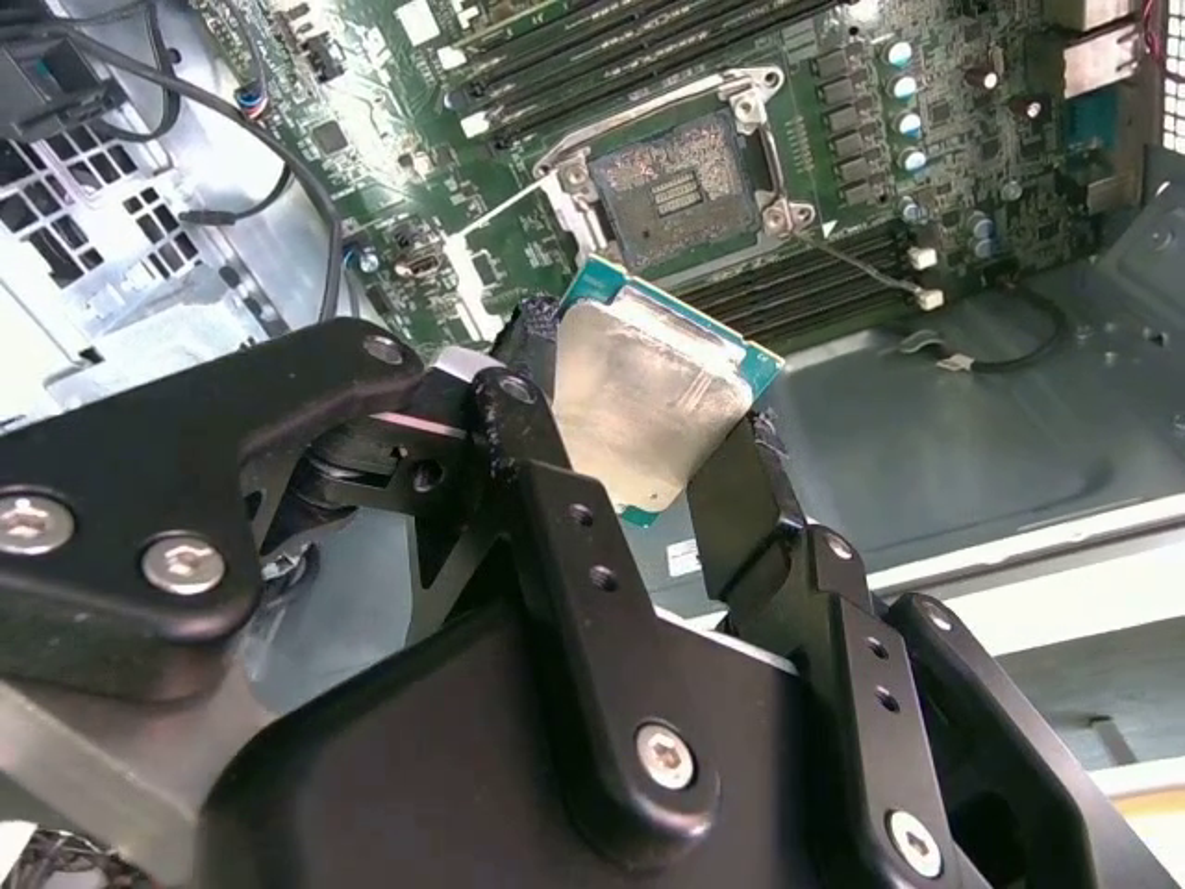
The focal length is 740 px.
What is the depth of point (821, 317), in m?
0.332
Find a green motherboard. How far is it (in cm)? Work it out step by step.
Location: (697, 143)
Opposite edges: (323, 175), (1108, 175)
Size in pixels = 1108 - 323 = 785 px
Actual size ~ 30.9 cm
Depth = focal length * actual size / size in pixels = 740 * 30.9 / 785 = 29.1 cm
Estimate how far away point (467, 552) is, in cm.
9.7
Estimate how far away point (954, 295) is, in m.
0.325
